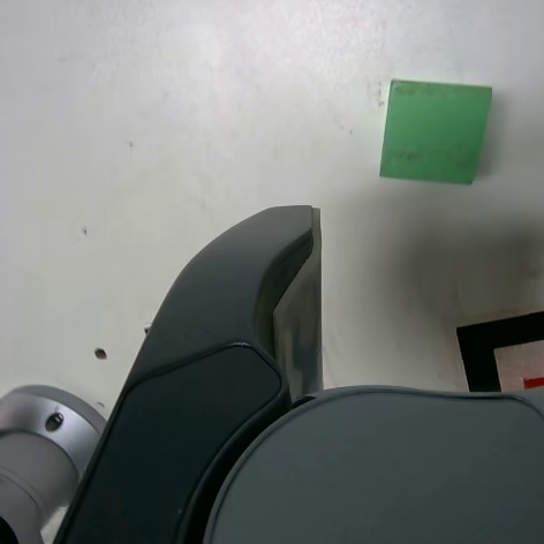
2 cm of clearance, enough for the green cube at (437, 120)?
no
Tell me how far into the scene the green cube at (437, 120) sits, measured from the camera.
The green cube at (437, 120) sits about 18.7 cm away.
